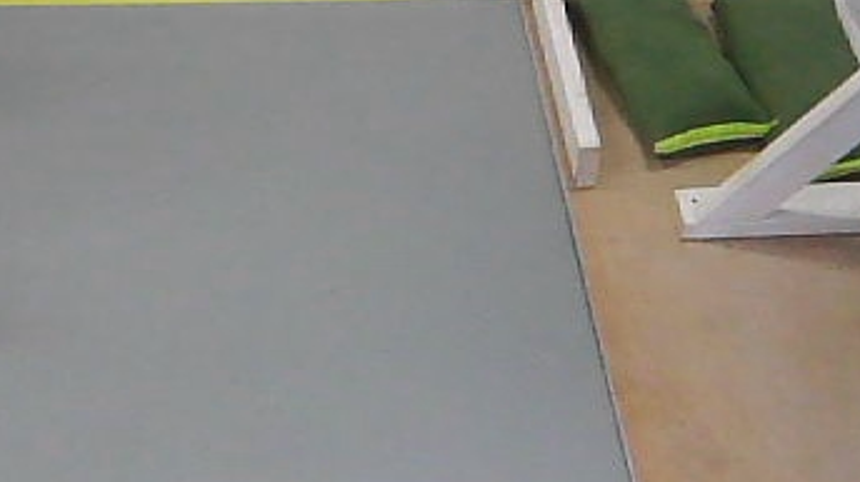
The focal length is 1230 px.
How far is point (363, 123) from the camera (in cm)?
203.5
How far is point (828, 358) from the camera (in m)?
1.69
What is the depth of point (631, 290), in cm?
175.1
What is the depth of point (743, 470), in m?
1.56
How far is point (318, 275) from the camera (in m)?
1.82
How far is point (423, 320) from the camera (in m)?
1.75
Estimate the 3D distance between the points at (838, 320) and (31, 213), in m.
1.21
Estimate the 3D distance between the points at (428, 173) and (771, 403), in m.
0.66
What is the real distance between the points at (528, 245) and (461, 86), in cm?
42.5
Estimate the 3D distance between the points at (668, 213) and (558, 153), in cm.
20.6
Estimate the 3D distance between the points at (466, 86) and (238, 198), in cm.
48.0
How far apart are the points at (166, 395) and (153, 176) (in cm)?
46.7
